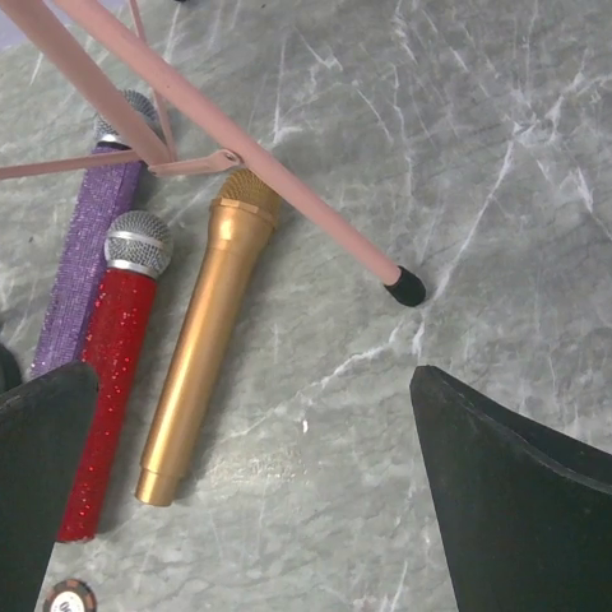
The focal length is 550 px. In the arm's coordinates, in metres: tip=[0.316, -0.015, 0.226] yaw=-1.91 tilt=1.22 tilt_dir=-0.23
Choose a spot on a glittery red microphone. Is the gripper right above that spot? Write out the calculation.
Glittery red microphone: at (139, 236)
Going straight down, the gripper lands at: (371, 443)
Error right in the image ≈ -0.145 m
Error up in the image ≈ 0.142 m
Image right, in the arm's axes = (cos(yaw), sin(yaw)) = (cos(-1.91), sin(-1.91)) = (-0.333, -0.943)
Image up, in the arm's axes = (-sin(yaw), cos(yaw)) = (0.943, -0.333)
Move = error right · image right + error up · image up = -0.145 · (-0.333, -0.943) + 0.142 · (0.943, -0.333) = (0.182, 0.089) m
Goal = tip + move = (0.316, -0.015) + (0.182, 0.089) = (0.498, 0.074) m
Length of the move = √(0.182² + 0.089²) = 0.203 m
Lined up (within 0.02 m)? 0.203 ≥ 0.02, so no
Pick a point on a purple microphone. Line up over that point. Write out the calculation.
Purple microphone: at (109, 185)
Going straight down, the gripper lands at: (371, 443)
Error right in the image ≈ -0.184 m
Error up in the image ≈ 0.196 m
Image right, in the arm's axes = (cos(yaw), sin(yaw)) = (cos(-1.91), sin(-1.91)) = (-0.333, -0.943)
Image up, in the arm's axes = (-sin(yaw), cos(yaw)) = (0.943, -0.333)
Move = error right · image right + error up · image up = -0.184 · (-0.333, -0.943) + 0.196 · (0.943, -0.333) = (0.246, 0.108) m
Goal = tip + move = (0.316, -0.015) + (0.246, 0.108) = (0.562, 0.093) m
Length of the move = √(0.246² + 0.108²) = 0.269 m
Lined up before the move (within 0.02 m)? 0.269 ≥ 0.02, so no
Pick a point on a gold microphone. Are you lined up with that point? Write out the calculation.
Gold microphone: at (244, 211)
Going straight down, the gripper lands at: (371, 443)
Error right in the image ≈ -0.069 m
Error up in the image ≈ 0.151 m
Image right, in the arm's axes = (cos(yaw), sin(yaw)) = (cos(-1.91), sin(-1.91)) = (-0.333, -0.943)
Image up, in the arm's axes = (-sin(yaw), cos(yaw)) = (0.943, -0.333)
Move = error right · image right + error up · image up = -0.069 · (-0.333, -0.943) + 0.151 · (0.943, -0.333) = (0.165, 0.015) m
Goal = tip + move = (0.316, -0.015) + (0.165, 0.015) = (0.481, 0.000) m
Length of the move = √(0.165² + 0.015²) = 0.166 m
Lined up (within 0.02 m)? 0.166 ≥ 0.02, so no
